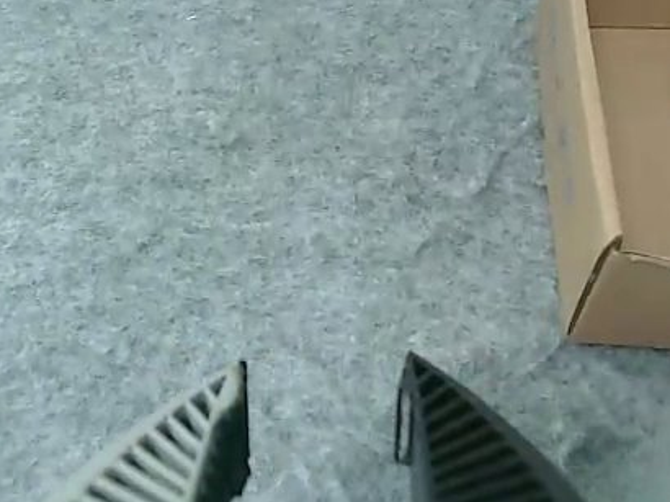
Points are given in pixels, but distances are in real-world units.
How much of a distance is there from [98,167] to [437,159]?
128mm

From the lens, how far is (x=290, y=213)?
0.857 feet

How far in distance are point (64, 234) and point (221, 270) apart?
60mm

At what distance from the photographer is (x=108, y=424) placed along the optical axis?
0.217 metres

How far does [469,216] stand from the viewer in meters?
0.256

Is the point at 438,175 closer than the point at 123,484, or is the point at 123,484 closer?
the point at 123,484

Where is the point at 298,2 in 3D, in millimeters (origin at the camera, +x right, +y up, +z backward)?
(-17, 112, -333)

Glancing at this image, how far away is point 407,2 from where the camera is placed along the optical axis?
32.9 cm

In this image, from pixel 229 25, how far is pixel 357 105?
7.6 cm

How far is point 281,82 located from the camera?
0.302 meters

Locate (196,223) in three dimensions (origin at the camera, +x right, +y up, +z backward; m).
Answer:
(-0.049, 0.010, -0.261)

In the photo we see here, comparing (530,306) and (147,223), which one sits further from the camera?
(147,223)

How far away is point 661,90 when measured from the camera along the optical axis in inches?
11.24

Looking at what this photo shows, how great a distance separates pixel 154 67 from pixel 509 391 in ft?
0.651

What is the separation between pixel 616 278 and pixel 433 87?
132mm

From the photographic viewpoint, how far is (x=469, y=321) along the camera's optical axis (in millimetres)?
231

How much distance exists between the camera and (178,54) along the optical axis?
1.033ft

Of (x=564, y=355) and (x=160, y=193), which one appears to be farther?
(x=160, y=193)

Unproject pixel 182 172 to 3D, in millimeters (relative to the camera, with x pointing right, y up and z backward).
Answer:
(-57, 29, -275)

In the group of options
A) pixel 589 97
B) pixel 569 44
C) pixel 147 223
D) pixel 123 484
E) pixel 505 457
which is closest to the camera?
pixel 123 484

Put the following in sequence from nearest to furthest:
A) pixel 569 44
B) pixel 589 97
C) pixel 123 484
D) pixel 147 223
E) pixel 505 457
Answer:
pixel 123 484 < pixel 505 457 < pixel 589 97 < pixel 569 44 < pixel 147 223

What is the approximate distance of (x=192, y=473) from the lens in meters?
0.095
